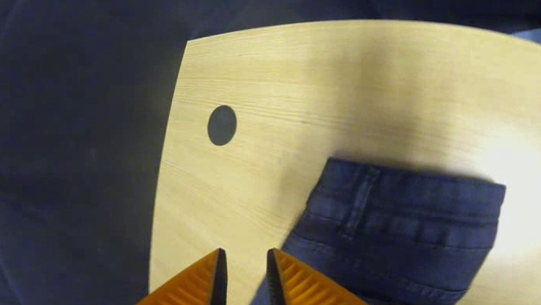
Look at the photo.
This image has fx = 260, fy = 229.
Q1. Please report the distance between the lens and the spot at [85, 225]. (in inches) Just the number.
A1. 11.6

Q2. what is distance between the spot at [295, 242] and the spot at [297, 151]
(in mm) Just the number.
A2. 104

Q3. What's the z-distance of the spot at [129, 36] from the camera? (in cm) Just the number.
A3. 30.1

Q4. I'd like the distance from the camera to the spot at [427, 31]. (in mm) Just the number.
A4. 181

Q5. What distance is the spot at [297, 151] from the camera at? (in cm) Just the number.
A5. 26.2

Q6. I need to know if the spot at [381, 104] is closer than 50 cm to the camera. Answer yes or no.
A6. yes

